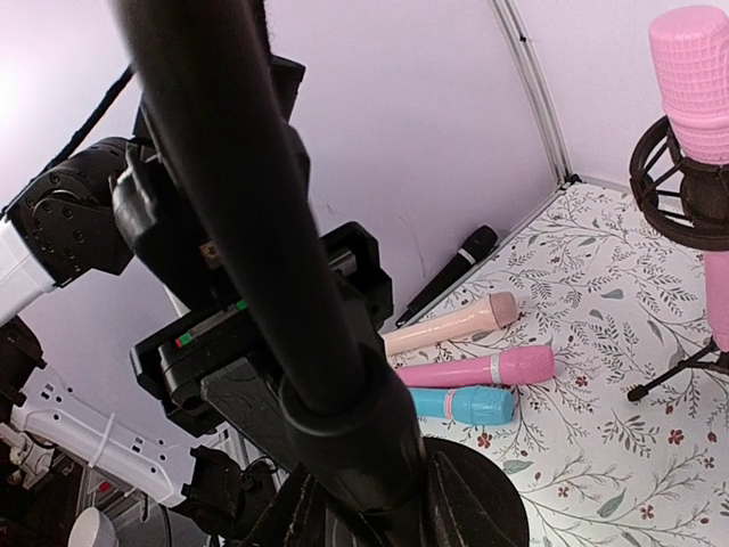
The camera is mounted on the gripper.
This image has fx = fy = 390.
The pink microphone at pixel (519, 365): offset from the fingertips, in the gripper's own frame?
6.6 inches right / 6.9 inches down / 9.9 inches forward
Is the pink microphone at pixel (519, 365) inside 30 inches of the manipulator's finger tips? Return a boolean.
True
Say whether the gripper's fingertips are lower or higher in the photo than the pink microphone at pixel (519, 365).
Lower
